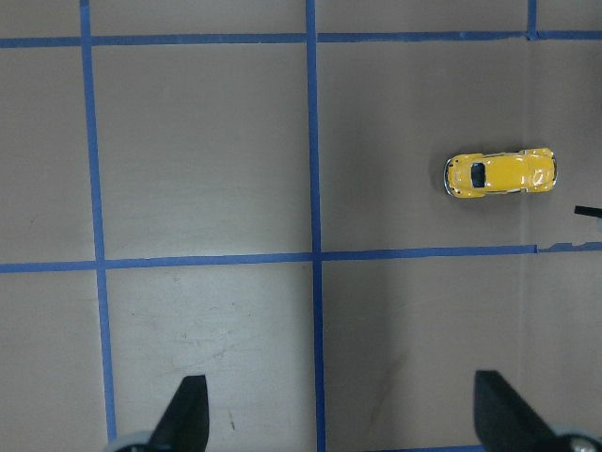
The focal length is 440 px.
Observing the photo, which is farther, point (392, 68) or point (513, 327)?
point (513, 327)

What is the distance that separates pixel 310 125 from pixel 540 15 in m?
0.283

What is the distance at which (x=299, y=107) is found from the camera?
1.574 ft

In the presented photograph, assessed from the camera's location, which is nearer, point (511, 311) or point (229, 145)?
point (229, 145)

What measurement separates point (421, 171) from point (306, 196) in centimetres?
13.4

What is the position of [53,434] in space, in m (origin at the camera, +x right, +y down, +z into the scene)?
(-0.288, 0.238, 0.500)

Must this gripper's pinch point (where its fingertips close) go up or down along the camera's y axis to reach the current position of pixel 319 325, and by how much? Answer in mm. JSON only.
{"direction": "down", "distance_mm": 55}

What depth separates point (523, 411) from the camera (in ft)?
0.383

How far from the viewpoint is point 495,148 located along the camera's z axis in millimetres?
495

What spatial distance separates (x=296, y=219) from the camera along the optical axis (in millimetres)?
491

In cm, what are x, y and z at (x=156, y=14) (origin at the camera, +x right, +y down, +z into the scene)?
(-15.6, -22.7, 46.4)

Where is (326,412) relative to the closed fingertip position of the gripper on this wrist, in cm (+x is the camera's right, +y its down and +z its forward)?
(1.5, 16.0, 35.2)

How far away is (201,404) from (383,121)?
0.407 metres

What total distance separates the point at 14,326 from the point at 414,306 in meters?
0.453

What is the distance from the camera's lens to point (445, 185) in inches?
19.41

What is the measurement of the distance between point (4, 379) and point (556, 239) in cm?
65.3

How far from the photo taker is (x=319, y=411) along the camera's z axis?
1.680 ft

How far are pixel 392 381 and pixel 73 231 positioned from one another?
0.401 m

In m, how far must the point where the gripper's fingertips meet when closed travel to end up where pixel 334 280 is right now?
0.339

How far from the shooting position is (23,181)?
1.553ft

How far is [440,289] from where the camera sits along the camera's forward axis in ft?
1.658

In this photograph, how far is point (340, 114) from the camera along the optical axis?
0.483 metres

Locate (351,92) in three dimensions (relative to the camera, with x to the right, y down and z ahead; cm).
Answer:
(5.3, -14.9, 48.1)

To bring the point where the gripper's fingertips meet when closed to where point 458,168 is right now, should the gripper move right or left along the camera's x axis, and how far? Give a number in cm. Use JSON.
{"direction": "right", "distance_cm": 15.6}
